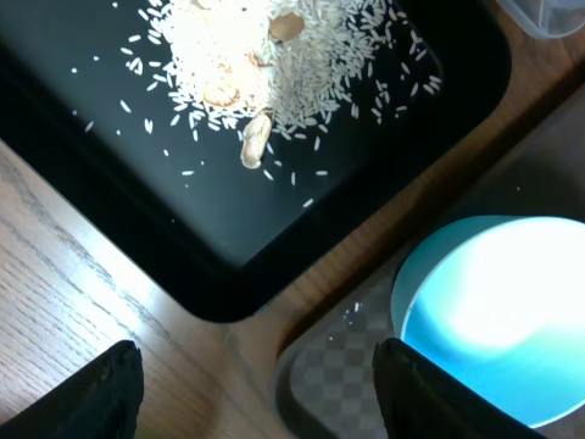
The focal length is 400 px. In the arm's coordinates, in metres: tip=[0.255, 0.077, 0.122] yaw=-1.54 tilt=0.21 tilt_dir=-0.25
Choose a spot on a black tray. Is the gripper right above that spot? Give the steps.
Black tray: at (223, 238)
Going straight down, the gripper lands at: (239, 222)
Error right in the image ≈ -0.009 m
Error up in the image ≈ -0.010 m
Image right, in the arm's axes = (cos(yaw), sin(yaw)) = (cos(-1.54), sin(-1.54)) = (0.031, -1.000)
Image up, in the arm's axes = (-sin(yaw), cos(yaw)) = (1.000, 0.031)
Move = error right · image right + error up · image up = -0.009 · (0.031, -1.000) + (-0.010) · (1.000, 0.031) = (-0.010, 0.009) m
Goal = tip + move = (0.255, 0.077) + (-0.010, 0.009) = (0.245, 0.086) m
Distance to move = √((-0.010)² + 0.009²) = 0.013 m
Lined up (within 0.02 m)? 0.013 < 0.02, so yes
